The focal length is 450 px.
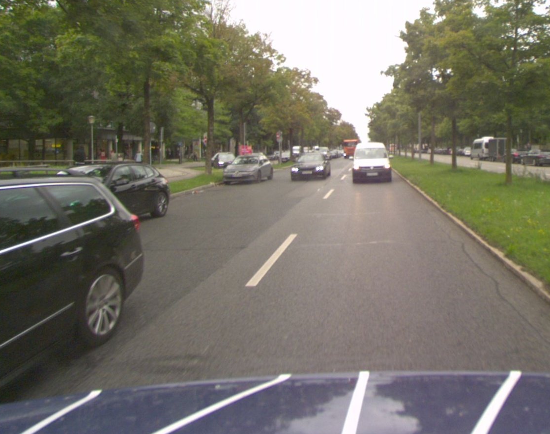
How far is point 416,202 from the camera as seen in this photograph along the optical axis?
12.4 metres

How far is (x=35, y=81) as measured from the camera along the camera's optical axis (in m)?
41.2

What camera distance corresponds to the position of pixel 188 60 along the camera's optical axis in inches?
651

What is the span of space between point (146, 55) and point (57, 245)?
13.7 m

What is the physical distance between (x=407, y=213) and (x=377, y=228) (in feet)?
6.61

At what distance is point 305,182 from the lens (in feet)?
74.2

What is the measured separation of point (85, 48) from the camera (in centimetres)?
1648

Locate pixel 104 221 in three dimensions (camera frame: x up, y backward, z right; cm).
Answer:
(0, -456, -148)

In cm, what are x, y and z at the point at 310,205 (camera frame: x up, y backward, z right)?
(36, -1344, 117)

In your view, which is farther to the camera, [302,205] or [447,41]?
[302,205]

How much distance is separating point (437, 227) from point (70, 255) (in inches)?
271

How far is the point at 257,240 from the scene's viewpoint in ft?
28.9

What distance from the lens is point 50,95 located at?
4946cm

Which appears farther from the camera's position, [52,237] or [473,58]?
[473,58]

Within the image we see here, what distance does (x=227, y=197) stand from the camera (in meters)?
17.4

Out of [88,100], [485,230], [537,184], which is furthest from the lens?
[88,100]

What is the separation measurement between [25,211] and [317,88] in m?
53.4

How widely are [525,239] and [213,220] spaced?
7564 millimetres

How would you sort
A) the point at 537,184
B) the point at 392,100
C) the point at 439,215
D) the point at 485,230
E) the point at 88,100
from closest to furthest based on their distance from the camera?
the point at 485,230
the point at 439,215
the point at 537,184
the point at 392,100
the point at 88,100

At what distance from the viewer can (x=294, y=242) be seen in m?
8.31

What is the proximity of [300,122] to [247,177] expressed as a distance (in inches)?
1023

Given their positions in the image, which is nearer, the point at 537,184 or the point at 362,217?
the point at 362,217

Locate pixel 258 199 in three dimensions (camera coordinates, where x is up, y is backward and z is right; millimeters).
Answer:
(656, -16234, -390)
